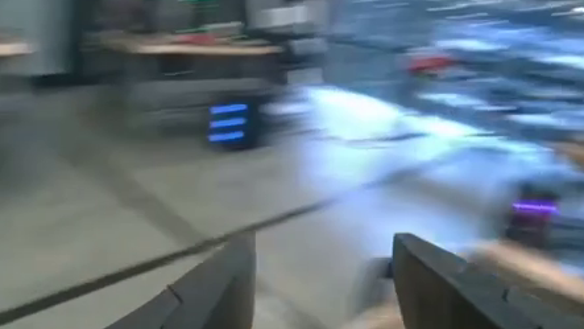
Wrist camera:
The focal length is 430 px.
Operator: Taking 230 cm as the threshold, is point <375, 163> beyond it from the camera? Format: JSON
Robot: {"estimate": true}
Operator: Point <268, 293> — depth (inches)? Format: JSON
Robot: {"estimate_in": 75}
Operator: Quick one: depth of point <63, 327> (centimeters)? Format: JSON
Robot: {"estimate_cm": 158}
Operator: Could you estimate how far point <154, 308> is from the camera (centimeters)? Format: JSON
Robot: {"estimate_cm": 7}
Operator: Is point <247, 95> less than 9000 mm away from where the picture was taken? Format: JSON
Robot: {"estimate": true}
